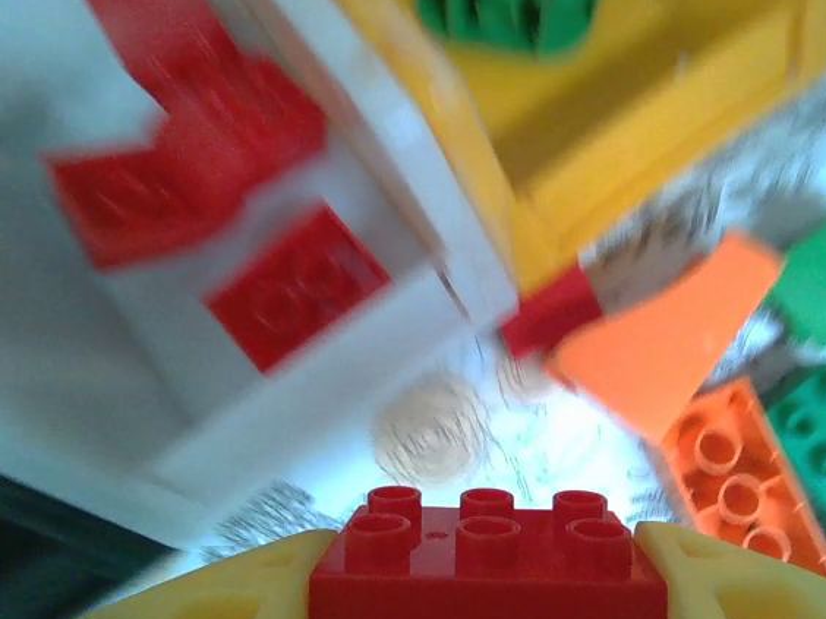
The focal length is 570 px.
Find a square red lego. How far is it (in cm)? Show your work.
Location: (479, 599)
Endpoints: (309, 592), (665, 592)
Apparent size = 665 - 309 = 356 px
True size: about 4.4 cm
Depth = focal length * true size / apparent size = 570 * 4.4 / 356 = 7.0 cm
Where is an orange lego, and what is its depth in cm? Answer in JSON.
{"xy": [642, 360], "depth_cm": 16.0}
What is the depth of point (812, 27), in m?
0.157
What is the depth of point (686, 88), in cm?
15.5
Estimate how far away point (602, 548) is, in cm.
7.4
